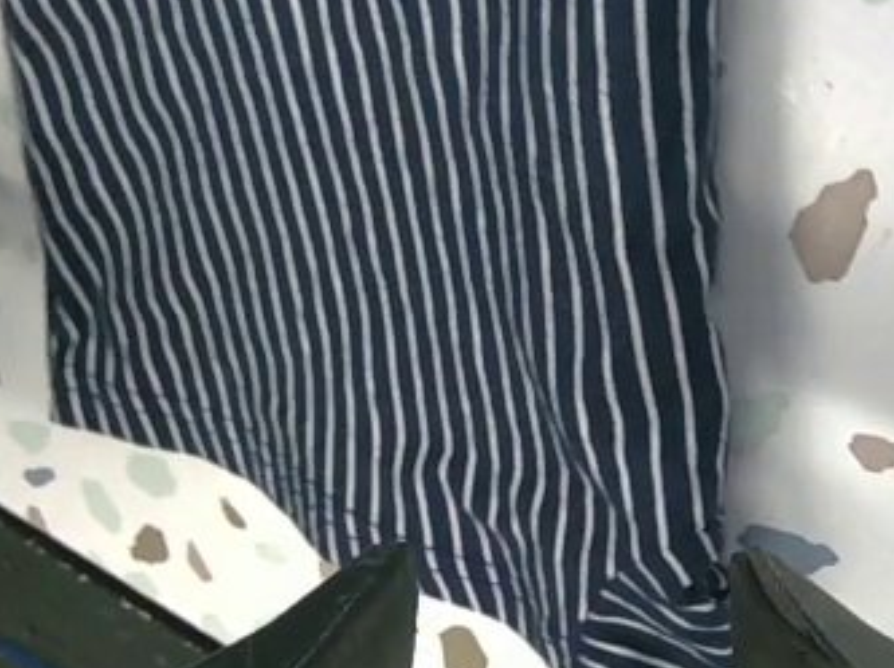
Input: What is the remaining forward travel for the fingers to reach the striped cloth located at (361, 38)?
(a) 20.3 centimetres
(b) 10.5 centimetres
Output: (b)
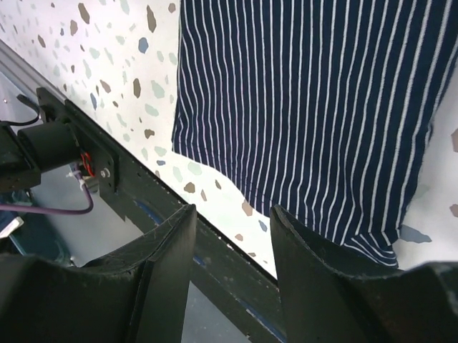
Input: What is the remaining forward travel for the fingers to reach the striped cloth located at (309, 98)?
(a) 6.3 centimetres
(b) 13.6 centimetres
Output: (a)
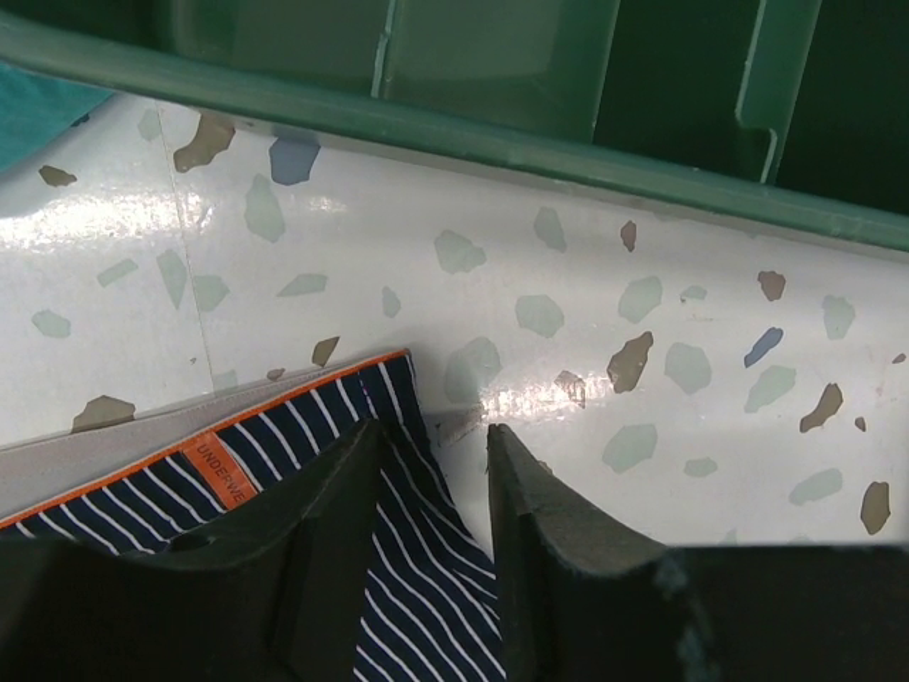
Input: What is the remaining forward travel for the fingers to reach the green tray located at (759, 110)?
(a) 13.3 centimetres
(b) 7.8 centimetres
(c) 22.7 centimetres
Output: (b)
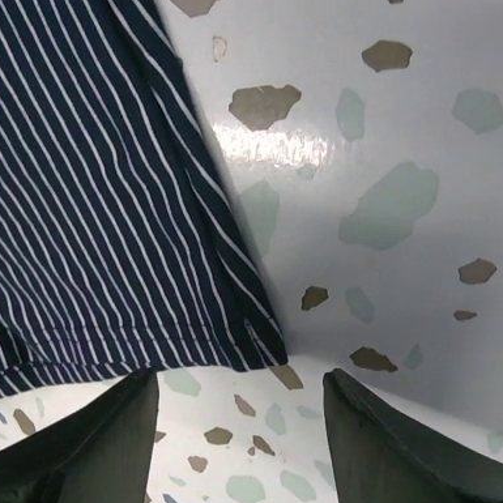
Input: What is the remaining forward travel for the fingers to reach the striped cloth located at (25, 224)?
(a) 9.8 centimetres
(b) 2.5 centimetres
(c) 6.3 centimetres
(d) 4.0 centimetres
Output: (c)
